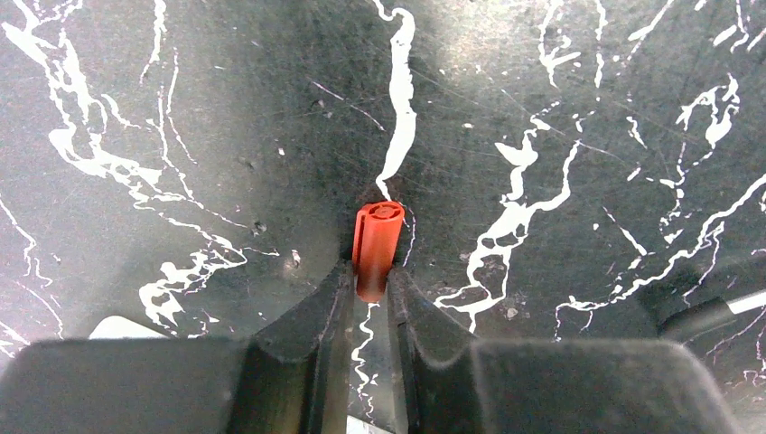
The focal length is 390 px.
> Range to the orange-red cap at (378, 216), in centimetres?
12.5 centimetres.
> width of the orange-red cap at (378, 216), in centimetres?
1.5 centimetres.
